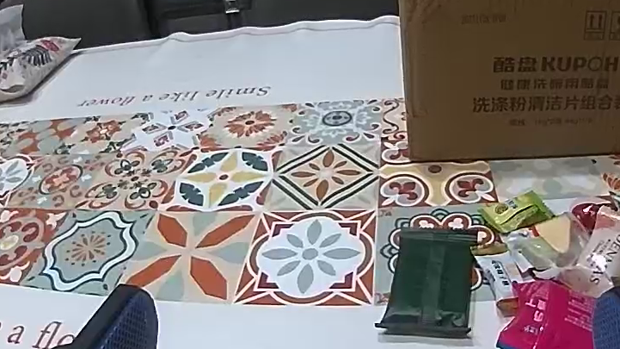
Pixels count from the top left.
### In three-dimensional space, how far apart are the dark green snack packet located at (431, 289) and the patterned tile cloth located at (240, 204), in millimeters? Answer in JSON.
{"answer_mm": 180}

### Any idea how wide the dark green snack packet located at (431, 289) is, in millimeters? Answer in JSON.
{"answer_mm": 46}

